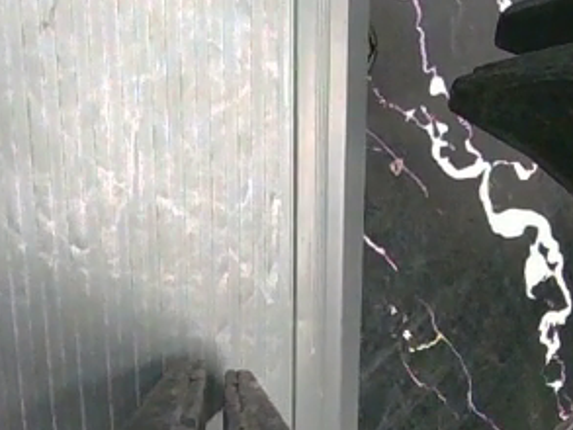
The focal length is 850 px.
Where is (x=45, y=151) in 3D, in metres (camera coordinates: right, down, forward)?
(-0.039, -0.010, 0.134)

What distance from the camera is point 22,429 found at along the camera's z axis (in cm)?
13.7

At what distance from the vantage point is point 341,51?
161 millimetres

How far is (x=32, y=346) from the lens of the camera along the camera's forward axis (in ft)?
0.447

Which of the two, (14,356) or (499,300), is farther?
(499,300)

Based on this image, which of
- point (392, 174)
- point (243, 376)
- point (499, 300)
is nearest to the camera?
point (243, 376)

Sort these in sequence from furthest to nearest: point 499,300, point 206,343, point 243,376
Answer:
point 499,300
point 206,343
point 243,376

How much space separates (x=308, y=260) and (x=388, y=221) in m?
0.153

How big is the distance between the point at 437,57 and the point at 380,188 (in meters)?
0.051

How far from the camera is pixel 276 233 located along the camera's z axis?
15.9 cm

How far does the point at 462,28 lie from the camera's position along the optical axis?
314 millimetres

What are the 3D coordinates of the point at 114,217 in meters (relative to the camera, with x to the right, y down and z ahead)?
(-0.029, 0.001, 0.142)

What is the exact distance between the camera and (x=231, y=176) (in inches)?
6.04

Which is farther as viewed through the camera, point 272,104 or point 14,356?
point 272,104

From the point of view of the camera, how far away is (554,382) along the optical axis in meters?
0.381

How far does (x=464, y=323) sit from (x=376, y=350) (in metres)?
0.044

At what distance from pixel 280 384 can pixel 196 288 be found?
0.027 metres

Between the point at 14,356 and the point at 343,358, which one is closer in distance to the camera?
the point at 14,356

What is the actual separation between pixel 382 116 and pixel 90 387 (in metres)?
0.184

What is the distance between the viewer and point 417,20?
30.3 cm

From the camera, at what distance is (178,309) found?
0.150 m

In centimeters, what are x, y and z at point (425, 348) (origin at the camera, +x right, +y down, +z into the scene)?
(5.4, 5.3, 33.5)
